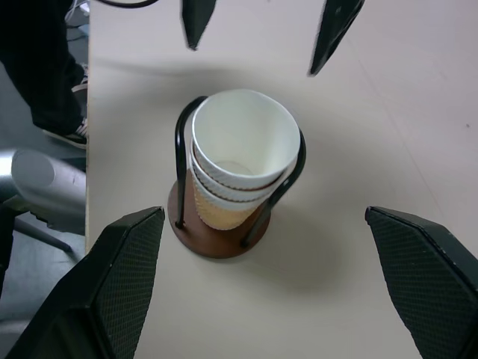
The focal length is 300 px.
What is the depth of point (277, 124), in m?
0.203
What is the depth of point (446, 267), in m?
0.065
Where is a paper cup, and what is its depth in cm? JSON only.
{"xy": [246, 137], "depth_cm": 22.3}
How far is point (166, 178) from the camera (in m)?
0.308
